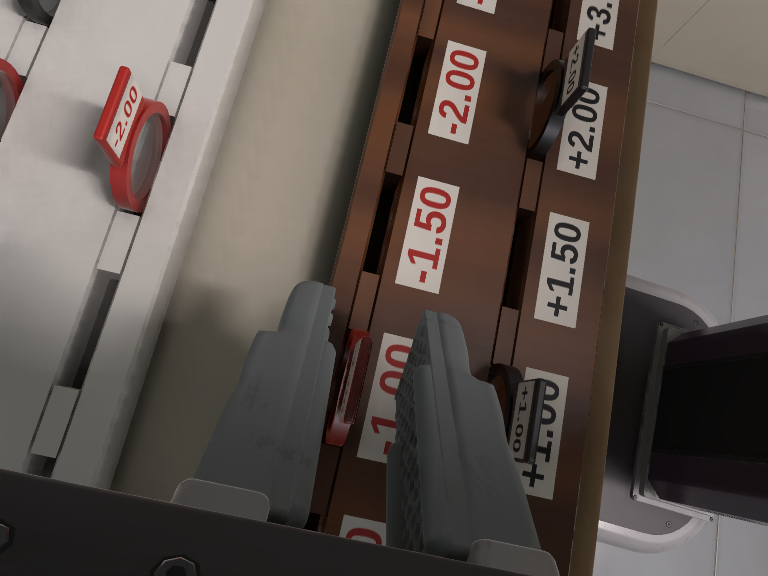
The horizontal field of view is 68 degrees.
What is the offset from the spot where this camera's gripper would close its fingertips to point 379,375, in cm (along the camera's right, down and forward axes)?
(0.3, 1.5, 4.0)

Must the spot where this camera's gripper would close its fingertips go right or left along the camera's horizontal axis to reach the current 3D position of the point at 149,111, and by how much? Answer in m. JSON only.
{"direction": "left", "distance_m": 0.071}

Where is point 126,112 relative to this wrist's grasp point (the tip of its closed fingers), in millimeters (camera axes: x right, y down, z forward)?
(-71, -66, 15)

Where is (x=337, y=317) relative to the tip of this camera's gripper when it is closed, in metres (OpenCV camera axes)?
(-0.011, -0.004, 0.042)

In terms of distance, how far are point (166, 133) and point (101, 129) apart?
48 millimetres

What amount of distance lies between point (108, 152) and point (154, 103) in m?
0.03

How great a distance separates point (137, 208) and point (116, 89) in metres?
0.04

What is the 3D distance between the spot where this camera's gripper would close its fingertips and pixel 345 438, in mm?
39

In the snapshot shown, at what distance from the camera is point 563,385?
0.20m

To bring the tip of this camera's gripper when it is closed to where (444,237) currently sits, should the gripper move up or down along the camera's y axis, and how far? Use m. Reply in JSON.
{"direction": "up", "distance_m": 0.033}

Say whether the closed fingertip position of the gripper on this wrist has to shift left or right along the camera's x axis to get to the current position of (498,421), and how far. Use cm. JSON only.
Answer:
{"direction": "right", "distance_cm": 2.7}

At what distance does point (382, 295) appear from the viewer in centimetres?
19.9

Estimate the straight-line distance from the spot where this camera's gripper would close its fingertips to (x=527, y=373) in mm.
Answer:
74

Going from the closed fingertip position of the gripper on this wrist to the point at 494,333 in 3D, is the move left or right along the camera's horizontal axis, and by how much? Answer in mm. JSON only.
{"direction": "right", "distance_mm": 44}

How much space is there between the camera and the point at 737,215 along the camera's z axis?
1.24 metres

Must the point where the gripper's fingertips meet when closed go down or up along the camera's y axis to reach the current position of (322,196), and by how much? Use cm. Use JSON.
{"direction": "up", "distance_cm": 5.1}

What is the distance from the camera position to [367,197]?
0.21 meters

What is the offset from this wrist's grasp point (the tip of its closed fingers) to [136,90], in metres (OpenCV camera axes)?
(-0.070, -0.074, 0.018)

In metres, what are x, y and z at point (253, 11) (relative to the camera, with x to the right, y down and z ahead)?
(-0.051, -0.109, 0.225)

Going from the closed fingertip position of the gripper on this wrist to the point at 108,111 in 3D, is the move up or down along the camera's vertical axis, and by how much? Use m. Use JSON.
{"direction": "up", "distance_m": 0.064}
